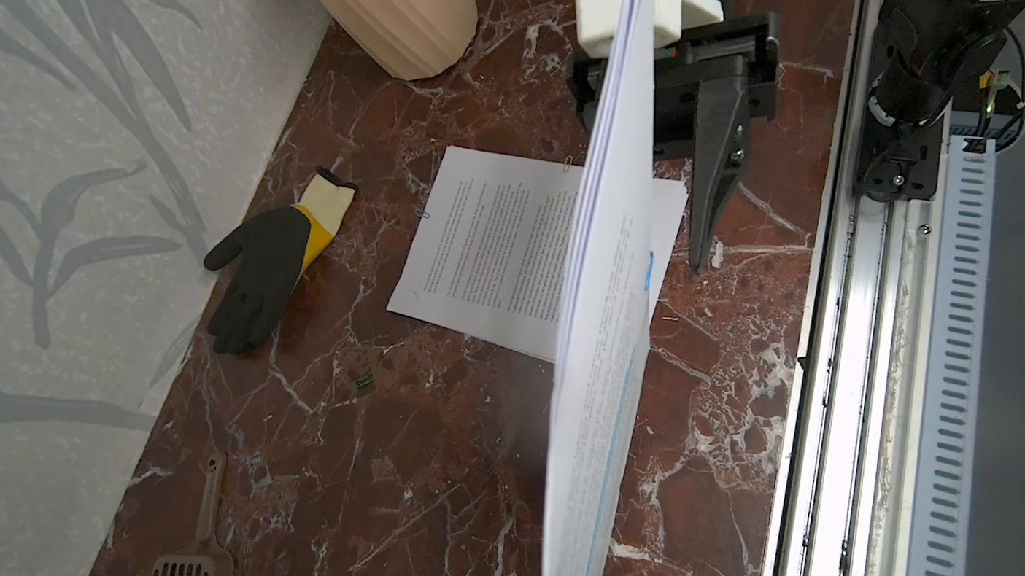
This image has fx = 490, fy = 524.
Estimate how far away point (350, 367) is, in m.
0.570
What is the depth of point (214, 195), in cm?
65.1
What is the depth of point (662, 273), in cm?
51.7
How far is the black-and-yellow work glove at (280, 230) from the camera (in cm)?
58.9
